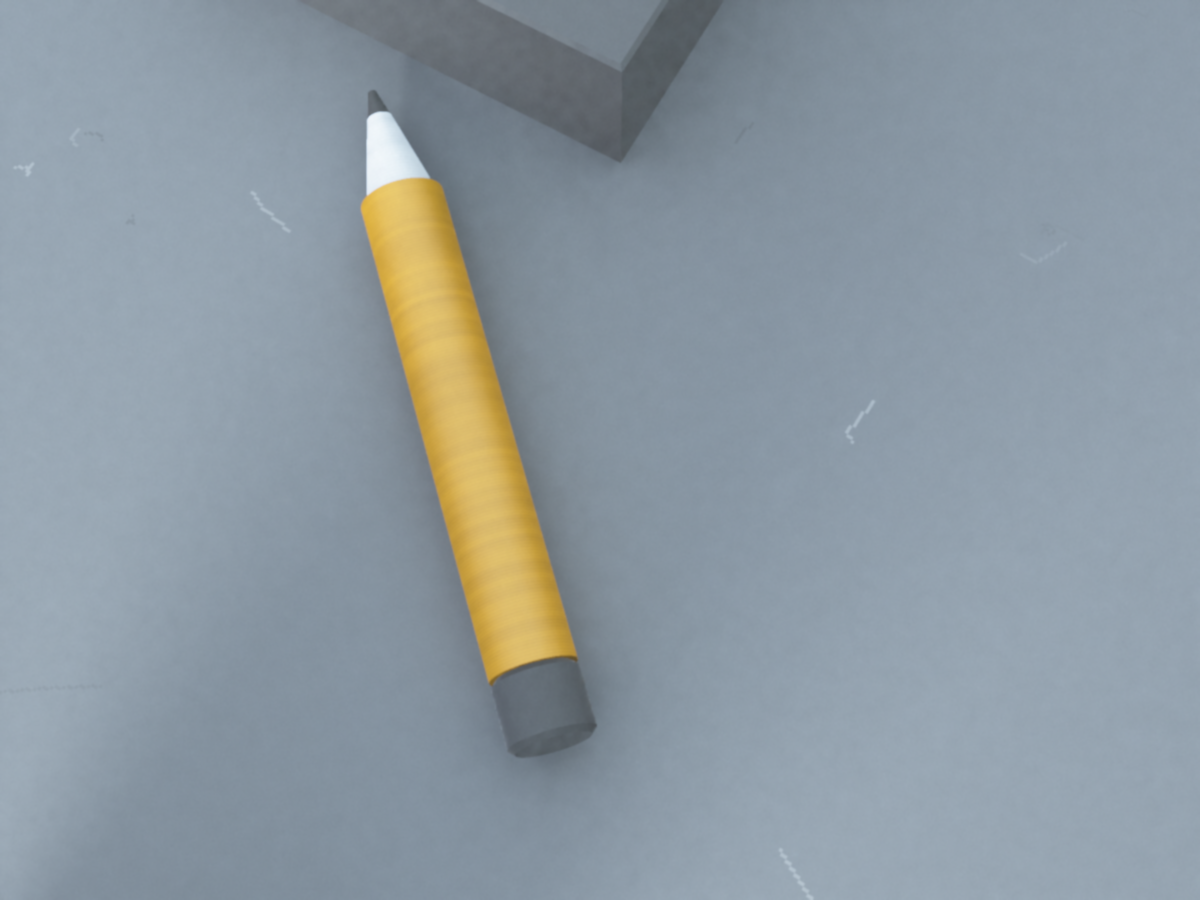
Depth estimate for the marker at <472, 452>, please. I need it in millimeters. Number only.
289
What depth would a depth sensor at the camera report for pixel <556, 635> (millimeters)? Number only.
281
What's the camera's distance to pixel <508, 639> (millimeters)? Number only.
279
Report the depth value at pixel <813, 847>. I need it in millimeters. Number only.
283
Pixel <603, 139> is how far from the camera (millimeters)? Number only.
316
